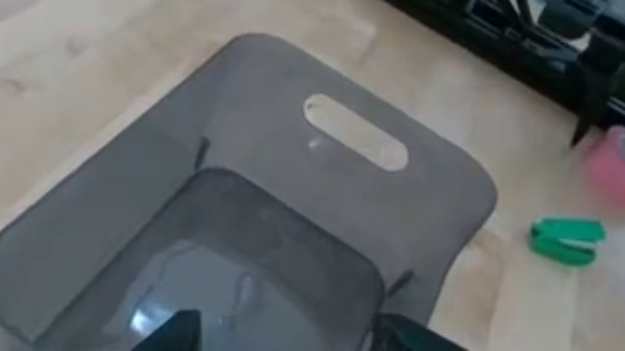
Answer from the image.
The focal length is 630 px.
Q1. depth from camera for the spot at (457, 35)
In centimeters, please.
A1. The depth is 56.4 centimetres.

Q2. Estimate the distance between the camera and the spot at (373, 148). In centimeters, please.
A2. Roughly 31.5 centimetres.

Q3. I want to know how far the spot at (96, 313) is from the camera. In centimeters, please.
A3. Close to 25.6 centimetres.

